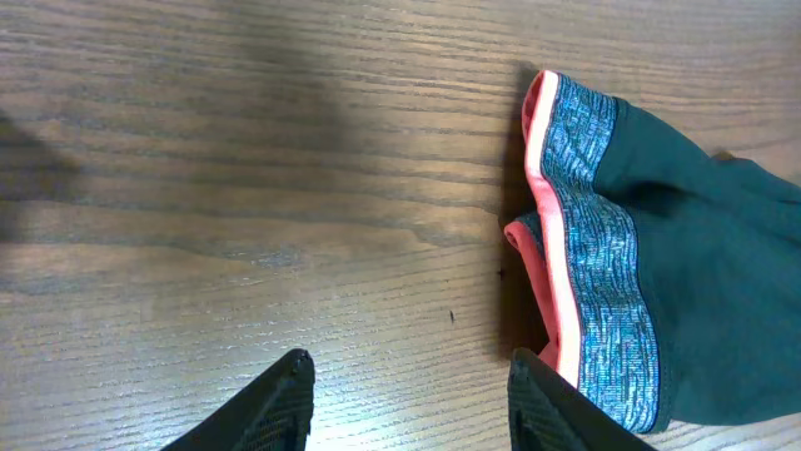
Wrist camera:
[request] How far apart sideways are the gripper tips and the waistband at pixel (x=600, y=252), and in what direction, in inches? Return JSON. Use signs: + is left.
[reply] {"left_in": -3.7}
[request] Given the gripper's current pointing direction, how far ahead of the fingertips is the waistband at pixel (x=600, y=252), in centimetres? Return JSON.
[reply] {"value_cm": 9.9}
